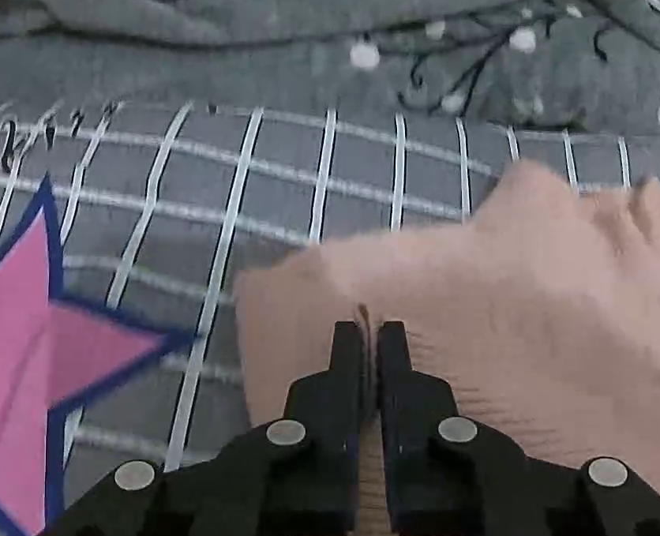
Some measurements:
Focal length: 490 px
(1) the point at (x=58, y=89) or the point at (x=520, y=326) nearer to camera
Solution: the point at (x=520, y=326)
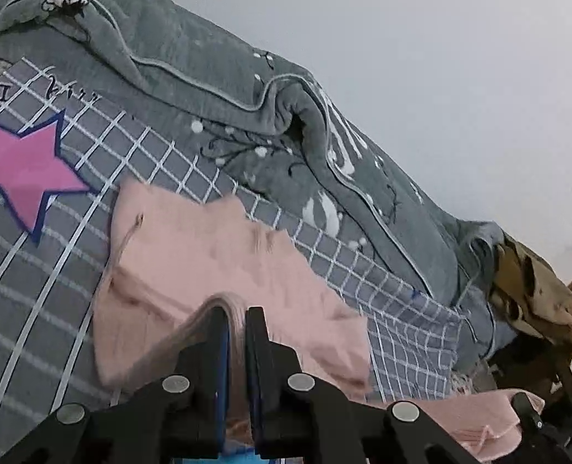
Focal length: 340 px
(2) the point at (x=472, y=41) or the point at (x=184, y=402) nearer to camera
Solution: the point at (x=184, y=402)
